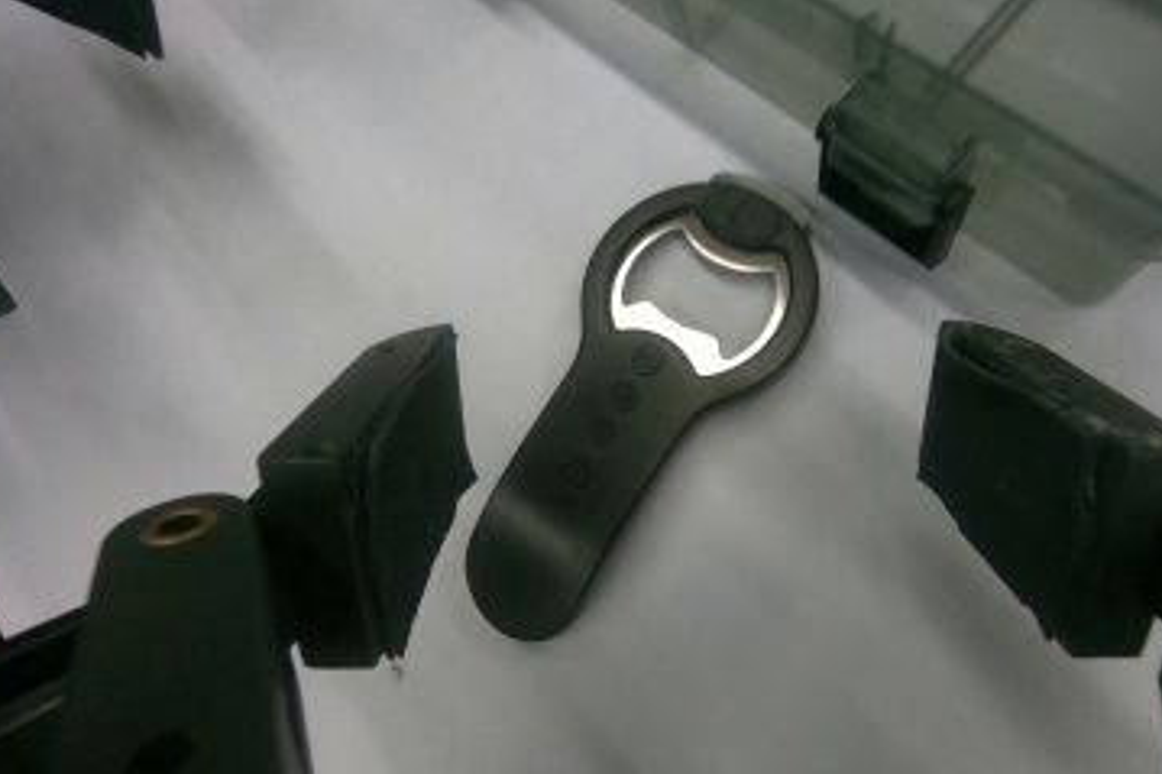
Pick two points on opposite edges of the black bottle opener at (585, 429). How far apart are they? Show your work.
Real size ≈ 9.3 cm
Edges: (466, 572), (775, 205)
Apparent size = √((775 - 466)² + (572 - 205)²) = 480 px
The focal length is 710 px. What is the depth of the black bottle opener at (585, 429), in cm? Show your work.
Depth = focal length · real size / apparent size = 710 · 9.3 / 480 = 13.8 cm
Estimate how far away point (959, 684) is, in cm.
11.7
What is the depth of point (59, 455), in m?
0.185
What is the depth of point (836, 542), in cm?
12.7
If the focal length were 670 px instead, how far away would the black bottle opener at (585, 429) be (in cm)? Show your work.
Depth = focal length · real size / apparent size = 670 · 9.3 / 480 = 13.0 cm
